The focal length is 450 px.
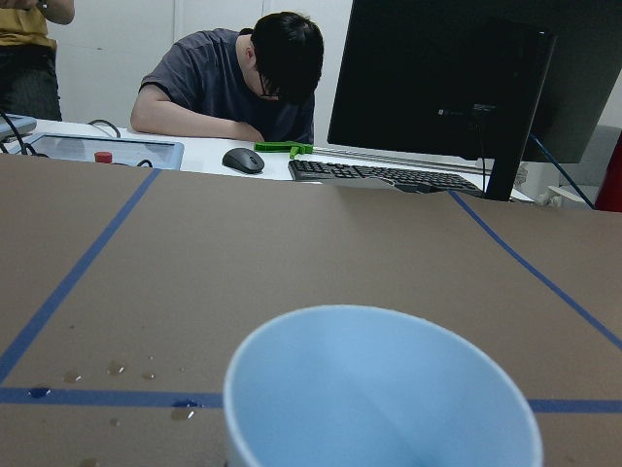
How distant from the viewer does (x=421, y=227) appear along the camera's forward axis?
0.50 meters

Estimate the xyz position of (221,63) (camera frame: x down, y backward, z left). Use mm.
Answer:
(-465, -1241, 249)

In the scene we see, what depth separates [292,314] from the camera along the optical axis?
0.525 feet

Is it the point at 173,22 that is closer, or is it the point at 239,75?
the point at 239,75

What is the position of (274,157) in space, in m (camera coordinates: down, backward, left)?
(-0.187, -1.120, 0.091)

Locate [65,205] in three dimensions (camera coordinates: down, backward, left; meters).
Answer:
(-0.025, -0.431, 0.236)

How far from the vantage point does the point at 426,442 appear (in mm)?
164

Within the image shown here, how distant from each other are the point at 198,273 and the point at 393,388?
212mm

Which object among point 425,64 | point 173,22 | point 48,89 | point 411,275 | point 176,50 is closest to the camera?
point 411,275

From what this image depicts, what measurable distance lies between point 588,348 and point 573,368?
3.4 cm

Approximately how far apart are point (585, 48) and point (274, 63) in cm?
70.2

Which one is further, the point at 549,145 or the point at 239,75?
the point at 239,75

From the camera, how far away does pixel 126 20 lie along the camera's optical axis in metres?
2.06

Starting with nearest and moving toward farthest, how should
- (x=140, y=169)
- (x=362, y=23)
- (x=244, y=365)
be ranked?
(x=244, y=365)
(x=140, y=169)
(x=362, y=23)

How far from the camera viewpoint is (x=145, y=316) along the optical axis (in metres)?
0.29

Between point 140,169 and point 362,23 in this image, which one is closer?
point 140,169

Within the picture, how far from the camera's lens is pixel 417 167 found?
1.18 meters

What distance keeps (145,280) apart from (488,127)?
629 mm

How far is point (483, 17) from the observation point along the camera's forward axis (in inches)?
26.04

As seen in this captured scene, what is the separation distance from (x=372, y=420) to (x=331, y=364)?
0.094 ft

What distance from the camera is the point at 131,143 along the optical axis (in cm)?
94.4

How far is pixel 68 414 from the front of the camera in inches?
8.27

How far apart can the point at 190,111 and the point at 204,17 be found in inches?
44.67
